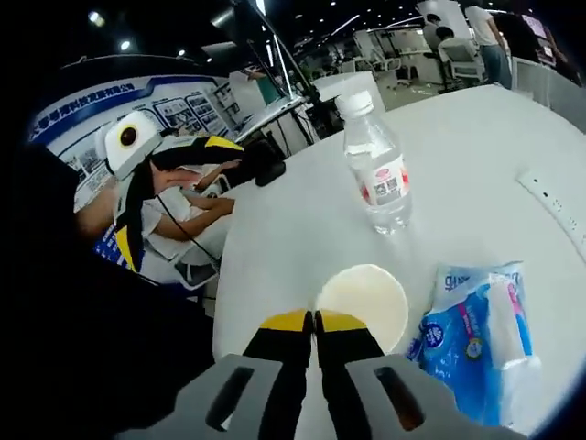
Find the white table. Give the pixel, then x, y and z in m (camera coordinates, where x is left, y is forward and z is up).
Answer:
(458, 165), at (-0.269, 0.260, 0.106)

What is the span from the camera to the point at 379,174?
6.98 inches

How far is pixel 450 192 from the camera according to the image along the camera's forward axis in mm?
239

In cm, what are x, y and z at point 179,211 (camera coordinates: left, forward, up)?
(65.5, 82.2, 6.6)

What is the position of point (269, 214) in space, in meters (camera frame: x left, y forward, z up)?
(0.085, 0.422, 0.021)

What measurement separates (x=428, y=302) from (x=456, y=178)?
0.213m

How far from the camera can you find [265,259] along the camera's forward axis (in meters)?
0.333

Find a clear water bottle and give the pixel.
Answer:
[377,163]

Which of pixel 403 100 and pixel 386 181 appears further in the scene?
pixel 403 100

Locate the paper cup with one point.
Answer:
[363,303]

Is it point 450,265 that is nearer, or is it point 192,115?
point 450,265

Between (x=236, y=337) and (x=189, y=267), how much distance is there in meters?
0.832

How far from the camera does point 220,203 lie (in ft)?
3.283

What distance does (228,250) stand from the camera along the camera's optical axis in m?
0.406

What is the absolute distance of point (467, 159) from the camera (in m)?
0.257

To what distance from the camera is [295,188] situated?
1.471 ft

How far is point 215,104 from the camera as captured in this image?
3413 millimetres

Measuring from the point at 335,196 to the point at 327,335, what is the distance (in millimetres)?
299

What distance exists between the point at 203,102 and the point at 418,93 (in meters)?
4.072

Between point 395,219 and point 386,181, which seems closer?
point 386,181
